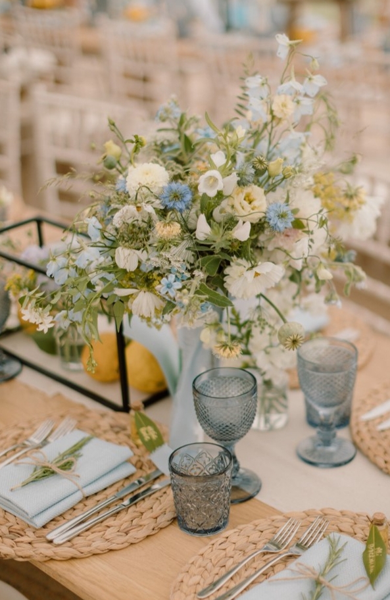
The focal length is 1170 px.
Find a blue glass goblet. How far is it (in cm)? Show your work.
Position in the image: (228, 418)
Edge pixels: (218, 368), (245, 499)
Apparent size = √((245 − 218)² + (499 − 368)²) = 134 px
Physical size ≈ 16.4 cm
Depth = focal length × physical size ÷ apparent size = 1170 × 16.4 ÷ 134 = 143.2 cm
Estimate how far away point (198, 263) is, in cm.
138.8
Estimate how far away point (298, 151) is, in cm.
152.8
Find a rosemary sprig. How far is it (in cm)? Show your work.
Position in the image: (56, 463)
Edge pixels: (12, 489), (93, 437)
Apparent size = √((93 − 12)² + (489 − 437)²) = 96 px
Physical size ≈ 12.4 cm
Depth = focal length × physical size ÷ apparent size = 1170 × 12.4 ÷ 96 = 151.1 cm
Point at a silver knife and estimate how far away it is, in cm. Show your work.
Position in the image: (110, 511)
Edge pixels: (54, 543), (170, 479)
Apparent size = √((170 − 54)² + (543 − 479)²) = 132 px
Physical size ≈ 16.3 cm
Depth = focal length × physical size ÷ apparent size = 1170 × 16.3 ÷ 132 = 144.5 cm
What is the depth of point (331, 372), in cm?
152.9
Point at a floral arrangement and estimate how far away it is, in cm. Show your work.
Position in the image: (218, 224)
Edge pixels: (42, 329), (334, 137)
Apparent size = √((334 − 42)² + (329 − 137)²) = 349 px
Physical size ≈ 42.8 cm
Depth = focal length × physical size ÷ apparent size = 1170 × 42.8 ÷ 349 = 143.5 cm
